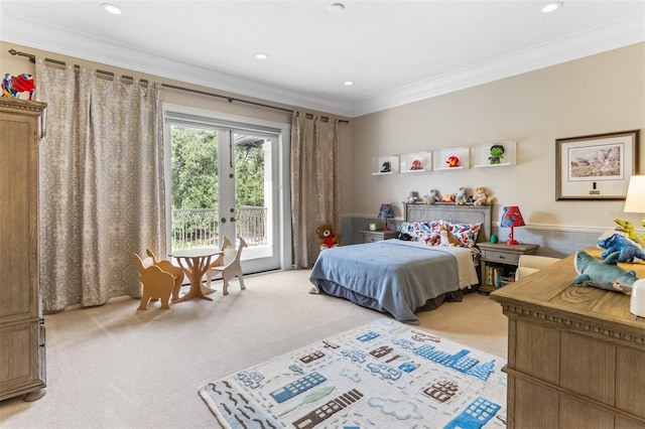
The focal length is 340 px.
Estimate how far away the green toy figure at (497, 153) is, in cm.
418.8
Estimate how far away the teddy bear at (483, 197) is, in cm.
439.1
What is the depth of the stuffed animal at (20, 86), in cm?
209.0
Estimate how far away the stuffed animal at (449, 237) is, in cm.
435.5
